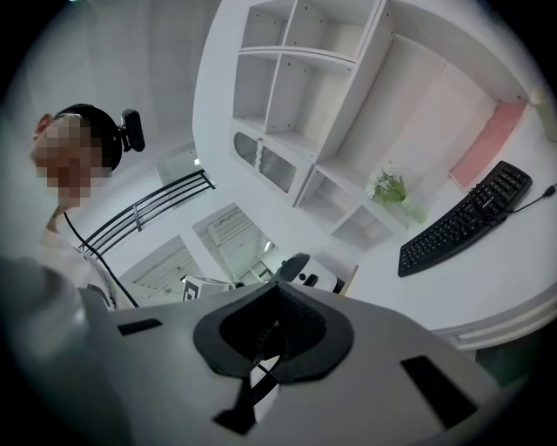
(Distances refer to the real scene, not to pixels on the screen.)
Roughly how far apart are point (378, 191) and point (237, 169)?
4.784 feet

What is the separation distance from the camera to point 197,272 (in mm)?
2981

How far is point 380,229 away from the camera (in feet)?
2.137

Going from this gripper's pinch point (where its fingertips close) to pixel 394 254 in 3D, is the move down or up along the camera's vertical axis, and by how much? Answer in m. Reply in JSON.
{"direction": "down", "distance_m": 0.084}

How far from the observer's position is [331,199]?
2.675 feet

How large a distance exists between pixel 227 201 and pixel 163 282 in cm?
241.2

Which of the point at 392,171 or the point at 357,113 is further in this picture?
the point at 357,113

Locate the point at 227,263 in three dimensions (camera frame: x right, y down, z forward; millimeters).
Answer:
(-1635, 1371, 3892)

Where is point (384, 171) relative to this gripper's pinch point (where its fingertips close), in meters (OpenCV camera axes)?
(0.398, -0.235, 0.295)

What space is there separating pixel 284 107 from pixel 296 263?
3.243 ft

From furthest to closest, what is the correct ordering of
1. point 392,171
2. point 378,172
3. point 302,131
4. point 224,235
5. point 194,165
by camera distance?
1. point 194,165
2. point 224,235
3. point 302,131
4. point 378,172
5. point 392,171

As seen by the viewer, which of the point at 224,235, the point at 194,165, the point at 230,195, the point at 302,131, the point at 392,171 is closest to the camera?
the point at 392,171

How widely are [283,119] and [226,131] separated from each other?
951 millimetres

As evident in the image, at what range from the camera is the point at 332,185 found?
29.87 inches

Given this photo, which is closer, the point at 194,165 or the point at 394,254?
the point at 394,254

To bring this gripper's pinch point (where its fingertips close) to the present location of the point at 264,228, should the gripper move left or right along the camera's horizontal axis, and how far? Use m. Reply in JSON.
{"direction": "left", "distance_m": 0.204}

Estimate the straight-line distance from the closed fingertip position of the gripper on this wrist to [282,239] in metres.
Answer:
1.497

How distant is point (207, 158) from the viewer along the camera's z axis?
6.521ft

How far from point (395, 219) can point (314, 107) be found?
677mm

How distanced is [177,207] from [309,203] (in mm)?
2299

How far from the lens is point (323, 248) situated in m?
1.153

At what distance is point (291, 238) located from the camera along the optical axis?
4.744ft

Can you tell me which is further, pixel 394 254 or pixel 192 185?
pixel 192 185

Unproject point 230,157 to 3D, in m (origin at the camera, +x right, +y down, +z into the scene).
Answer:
(-0.593, -0.755, 1.449)

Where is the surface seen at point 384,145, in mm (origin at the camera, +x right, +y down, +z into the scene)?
(474, -340, 458)

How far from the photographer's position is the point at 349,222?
2.463 feet

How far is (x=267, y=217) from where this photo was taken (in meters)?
1.571
